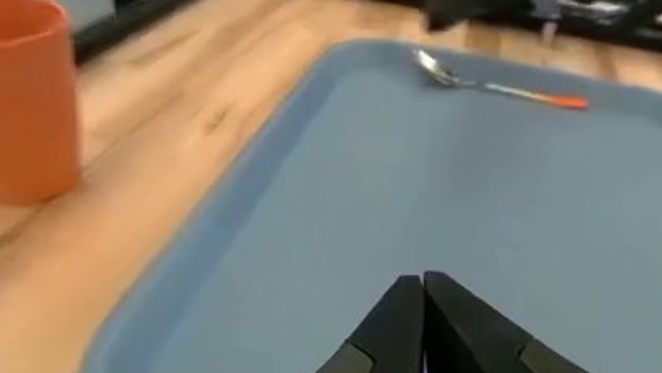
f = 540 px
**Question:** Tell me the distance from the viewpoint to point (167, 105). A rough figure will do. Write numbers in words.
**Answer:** Forty-five centimetres.

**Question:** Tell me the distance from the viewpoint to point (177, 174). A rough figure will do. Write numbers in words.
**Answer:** Thirty-seven centimetres.

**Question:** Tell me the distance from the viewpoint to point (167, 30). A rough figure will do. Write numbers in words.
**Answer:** Fifty-seven centimetres.

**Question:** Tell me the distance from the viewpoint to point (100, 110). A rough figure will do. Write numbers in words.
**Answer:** Forty-three centimetres.

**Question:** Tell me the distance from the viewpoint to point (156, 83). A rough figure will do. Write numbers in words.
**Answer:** Forty-eight centimetres.

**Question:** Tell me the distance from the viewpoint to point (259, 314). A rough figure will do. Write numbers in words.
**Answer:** Twenty-eight centimetres.

